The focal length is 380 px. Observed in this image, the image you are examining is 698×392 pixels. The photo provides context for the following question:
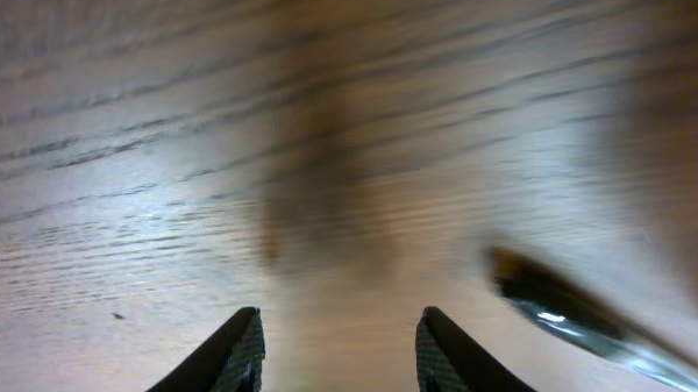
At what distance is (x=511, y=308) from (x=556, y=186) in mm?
49

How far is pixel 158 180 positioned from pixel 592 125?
3.40 inches

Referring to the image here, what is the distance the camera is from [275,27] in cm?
5.8

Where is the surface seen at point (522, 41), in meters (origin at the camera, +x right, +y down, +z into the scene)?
(0.028, -0.025, 0.060)

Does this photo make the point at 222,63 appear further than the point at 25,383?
No

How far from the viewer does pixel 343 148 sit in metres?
0.073

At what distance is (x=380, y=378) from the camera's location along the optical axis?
14.6cm

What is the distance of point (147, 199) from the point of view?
8.0 centimetres

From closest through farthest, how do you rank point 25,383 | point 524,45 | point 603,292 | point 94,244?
point 524,45
point 94,244
point 603,292
point 25,383

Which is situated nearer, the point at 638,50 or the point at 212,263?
the point at 638,50

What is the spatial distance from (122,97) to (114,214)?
0.031 meters

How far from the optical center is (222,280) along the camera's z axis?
0.329ft

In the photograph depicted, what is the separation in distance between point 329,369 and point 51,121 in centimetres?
11.5

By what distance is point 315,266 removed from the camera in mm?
97

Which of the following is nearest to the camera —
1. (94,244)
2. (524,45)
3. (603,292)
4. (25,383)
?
(524,45)

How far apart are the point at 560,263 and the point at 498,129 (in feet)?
0.165

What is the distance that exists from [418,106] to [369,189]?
0.069ft

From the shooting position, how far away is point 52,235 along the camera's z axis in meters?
0.087

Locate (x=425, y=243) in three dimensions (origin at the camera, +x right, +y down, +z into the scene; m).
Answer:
(0.019, 0.012, 0.093)

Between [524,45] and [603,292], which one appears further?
[603,292]

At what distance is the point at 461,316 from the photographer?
0.117m

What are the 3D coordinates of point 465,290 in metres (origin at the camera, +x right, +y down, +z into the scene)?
(0.033, 0.027, 0.107)

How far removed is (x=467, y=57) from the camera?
0.062 m
